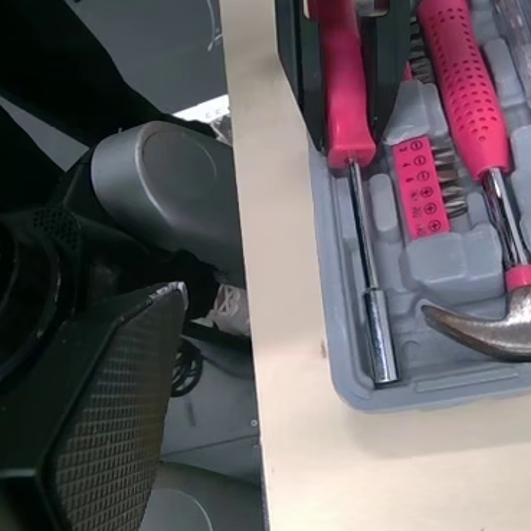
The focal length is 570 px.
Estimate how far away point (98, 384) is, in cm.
6.6
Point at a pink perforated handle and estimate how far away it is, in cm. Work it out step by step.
Location: (330, 0)
Endpoints: (324, 75), (362, 70)
Apparent size = √((362 − 324)² + (75 − 70)²) = 38 px
Actual size ≈ 1.6 cm
Distance from the camera = focal length × actual size ÷ apparent size = 570 × 1.6 ÷ 38 = 24.0 cm
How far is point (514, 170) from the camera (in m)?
0.22
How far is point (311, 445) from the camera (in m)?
0.22
